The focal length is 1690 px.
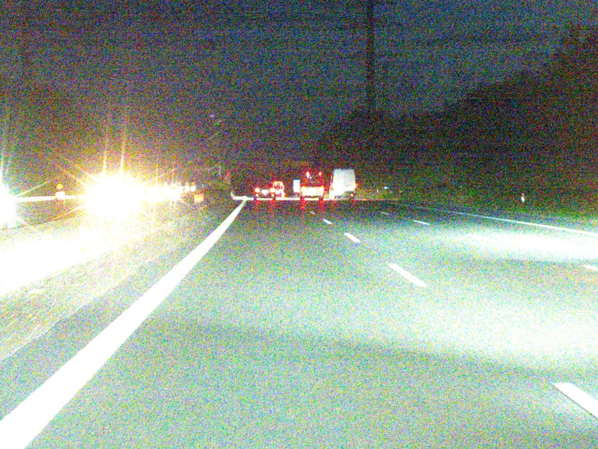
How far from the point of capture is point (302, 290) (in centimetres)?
2255

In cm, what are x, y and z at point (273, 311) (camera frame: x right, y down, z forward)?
(-29, 97, 1911)

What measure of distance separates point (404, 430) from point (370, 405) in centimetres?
131

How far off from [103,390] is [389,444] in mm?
3053

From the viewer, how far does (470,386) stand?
1235cm

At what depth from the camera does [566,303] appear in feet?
67.7

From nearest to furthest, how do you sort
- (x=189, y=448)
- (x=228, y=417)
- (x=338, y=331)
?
(x=189, y=448) < (x=228, y=417) < (x=338, y=331)

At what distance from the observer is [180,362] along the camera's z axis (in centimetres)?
1385

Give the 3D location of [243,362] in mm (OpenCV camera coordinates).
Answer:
(-453, 1122, 13838)

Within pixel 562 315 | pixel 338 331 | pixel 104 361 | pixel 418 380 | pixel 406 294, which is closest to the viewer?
pixel 418 380

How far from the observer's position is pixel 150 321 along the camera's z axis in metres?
17.6

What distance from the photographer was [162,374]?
13.0 meters

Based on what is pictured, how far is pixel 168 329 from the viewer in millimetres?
16946

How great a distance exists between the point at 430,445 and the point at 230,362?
14.3 ft

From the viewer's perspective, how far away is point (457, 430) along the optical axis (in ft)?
33.4

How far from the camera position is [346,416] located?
426 inches

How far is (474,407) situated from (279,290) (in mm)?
11201

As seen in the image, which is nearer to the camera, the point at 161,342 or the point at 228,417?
the point at 228,417

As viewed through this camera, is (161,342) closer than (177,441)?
No

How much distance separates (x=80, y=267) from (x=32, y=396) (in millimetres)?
16216

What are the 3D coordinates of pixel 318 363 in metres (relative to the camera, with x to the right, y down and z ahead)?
(0.15, 1.11, 13.63)

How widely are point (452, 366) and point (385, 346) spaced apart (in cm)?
167

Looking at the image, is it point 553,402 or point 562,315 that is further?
point 562,315
